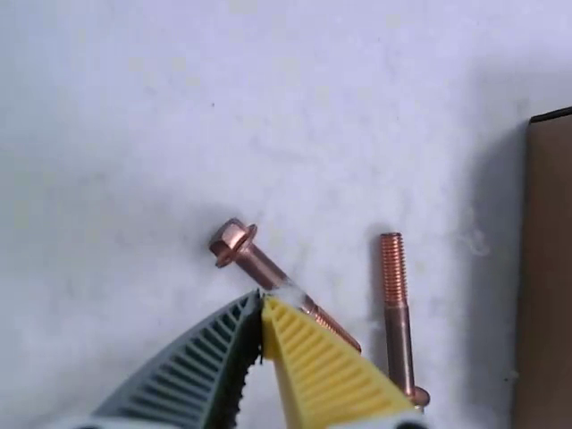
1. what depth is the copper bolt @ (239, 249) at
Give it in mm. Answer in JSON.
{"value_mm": 143}
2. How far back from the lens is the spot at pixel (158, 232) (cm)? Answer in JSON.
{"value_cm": 14.9}
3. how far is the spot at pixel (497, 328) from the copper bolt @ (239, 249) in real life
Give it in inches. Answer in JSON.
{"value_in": 4.7}
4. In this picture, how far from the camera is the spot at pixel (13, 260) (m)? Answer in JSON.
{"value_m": 0.143}
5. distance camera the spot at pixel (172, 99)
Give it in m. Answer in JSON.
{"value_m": 0.147}
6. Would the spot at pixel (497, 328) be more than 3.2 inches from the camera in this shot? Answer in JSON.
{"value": true}
